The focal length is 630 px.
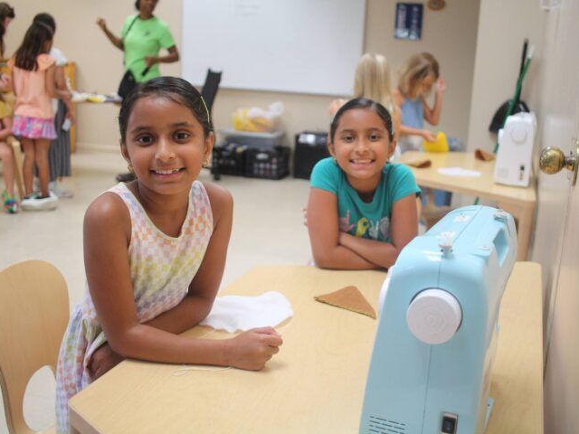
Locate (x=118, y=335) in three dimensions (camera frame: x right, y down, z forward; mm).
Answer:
(-317, 220, 1162)

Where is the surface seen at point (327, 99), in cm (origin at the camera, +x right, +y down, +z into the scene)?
(41, -126, 668)

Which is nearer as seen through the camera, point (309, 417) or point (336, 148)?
point (309, 417)

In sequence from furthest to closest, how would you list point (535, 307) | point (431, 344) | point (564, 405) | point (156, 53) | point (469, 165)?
point (156, 53) → point (469, 165) → point (535, 307) → point (564, 405) → point (431, 344)

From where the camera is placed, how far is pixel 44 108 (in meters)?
4.77

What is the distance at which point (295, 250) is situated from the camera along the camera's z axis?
167 inches

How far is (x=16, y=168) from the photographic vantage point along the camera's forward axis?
16.7 ft

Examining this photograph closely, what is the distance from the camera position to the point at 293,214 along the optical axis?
5.16 m

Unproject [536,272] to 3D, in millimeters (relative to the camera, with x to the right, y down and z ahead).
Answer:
(684, 154, 1735)

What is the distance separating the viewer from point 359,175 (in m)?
1.78

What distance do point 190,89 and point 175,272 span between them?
14.7 inches

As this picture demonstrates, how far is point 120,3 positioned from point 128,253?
21.6 ft

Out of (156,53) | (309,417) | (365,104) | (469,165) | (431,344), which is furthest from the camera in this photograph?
(156,53)

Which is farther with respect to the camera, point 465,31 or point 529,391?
point 465,31

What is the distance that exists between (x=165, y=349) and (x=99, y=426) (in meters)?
0.21

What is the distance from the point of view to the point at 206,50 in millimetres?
6916

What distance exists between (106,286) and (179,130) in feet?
1.06

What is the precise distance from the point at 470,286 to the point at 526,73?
3.79 metres

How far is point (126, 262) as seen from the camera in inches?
46.1

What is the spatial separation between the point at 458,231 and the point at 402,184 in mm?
902

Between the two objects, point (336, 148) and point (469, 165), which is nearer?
point (336, 148)

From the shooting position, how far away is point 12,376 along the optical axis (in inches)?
53.7

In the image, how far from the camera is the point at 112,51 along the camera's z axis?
7211mm
